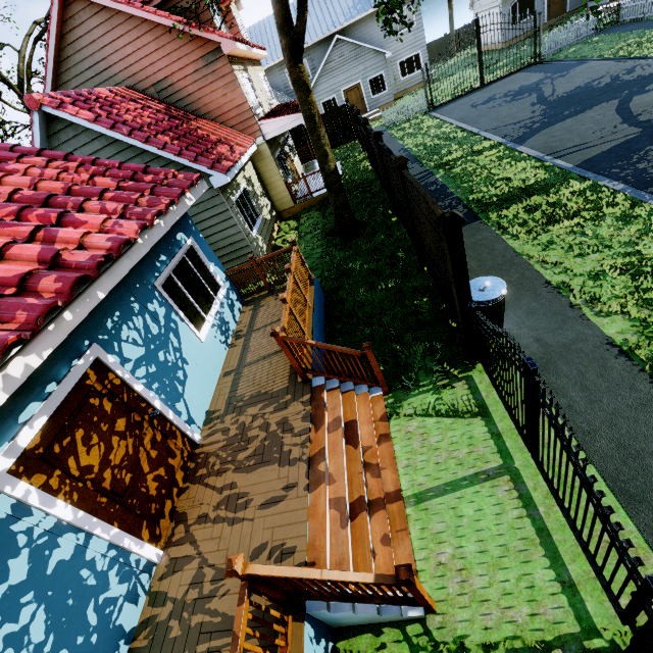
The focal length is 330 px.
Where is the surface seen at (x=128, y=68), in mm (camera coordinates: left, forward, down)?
(7218, 11875, -9370)

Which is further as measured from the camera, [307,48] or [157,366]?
[307,48]

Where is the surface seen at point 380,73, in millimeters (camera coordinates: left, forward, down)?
(-4189, 25531, -19747)

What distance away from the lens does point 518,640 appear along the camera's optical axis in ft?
9.84

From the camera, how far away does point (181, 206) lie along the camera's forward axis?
586cm

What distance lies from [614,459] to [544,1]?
3717cm

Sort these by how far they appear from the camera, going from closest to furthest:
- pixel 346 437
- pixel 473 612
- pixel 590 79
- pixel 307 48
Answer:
pixel 473 612 → pixel 346 437 → pixel 590 79 → pixel 307 48

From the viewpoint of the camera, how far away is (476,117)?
1642 cm

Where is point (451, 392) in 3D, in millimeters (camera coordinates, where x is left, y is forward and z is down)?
(-1987, 5191, 1046)

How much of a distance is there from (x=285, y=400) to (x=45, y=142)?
9993 millimetres

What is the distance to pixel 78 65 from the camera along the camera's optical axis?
11.8 m

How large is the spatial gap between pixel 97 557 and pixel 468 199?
1122 cm

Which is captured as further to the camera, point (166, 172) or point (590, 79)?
point (590, 79)

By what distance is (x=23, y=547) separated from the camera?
2875 millimetres

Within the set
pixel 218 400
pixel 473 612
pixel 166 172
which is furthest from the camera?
pixel 166 172

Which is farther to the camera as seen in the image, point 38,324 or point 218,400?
point 218,400

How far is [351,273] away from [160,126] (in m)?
7.49

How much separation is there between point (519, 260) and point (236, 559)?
7.32 metres

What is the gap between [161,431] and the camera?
4715mm

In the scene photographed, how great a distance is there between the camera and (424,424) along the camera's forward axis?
492 centimetres

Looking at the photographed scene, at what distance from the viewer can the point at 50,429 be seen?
11.0 ft

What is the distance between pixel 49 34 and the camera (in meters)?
11.3

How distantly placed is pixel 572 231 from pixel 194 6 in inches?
534
